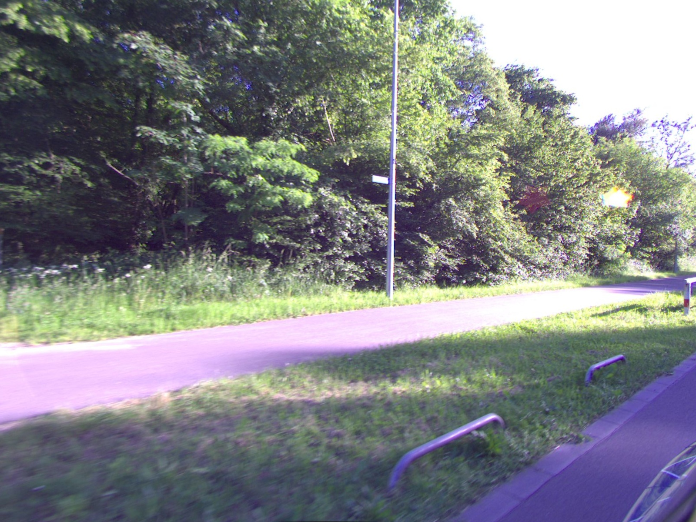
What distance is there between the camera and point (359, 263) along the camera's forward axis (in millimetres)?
12815

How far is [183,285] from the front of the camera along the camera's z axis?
30.9 ft

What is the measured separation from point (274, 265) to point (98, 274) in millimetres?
4278

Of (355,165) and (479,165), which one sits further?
(479,165)

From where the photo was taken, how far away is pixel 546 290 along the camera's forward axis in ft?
53.1

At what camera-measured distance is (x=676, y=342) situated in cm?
779

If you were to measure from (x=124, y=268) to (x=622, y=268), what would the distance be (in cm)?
2650

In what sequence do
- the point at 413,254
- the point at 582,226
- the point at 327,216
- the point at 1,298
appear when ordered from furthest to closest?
the point at 582,226 → the point at 413,254 → the point at 327,216 → the point at 1,298

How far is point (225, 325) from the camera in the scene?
7.66 m

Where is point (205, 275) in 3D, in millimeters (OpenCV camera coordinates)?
(-3283, 315, 9758)

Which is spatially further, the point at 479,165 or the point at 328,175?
the point at 479,165

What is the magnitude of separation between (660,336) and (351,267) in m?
6.95

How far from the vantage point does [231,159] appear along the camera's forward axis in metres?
8.81

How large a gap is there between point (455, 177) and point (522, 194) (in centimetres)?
781

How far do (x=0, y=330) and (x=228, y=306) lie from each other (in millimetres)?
3697

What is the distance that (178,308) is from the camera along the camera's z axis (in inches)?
320

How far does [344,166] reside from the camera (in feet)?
43.5

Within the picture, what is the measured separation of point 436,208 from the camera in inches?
544

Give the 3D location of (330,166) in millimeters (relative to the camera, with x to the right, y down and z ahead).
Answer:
(-569, -2924, 13916)

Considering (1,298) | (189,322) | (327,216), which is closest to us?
(189,322)

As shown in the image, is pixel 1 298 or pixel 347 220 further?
pixel 347 220

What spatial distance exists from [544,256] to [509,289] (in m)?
4.68

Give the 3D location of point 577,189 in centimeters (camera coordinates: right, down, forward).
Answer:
(986, -300, 1911)
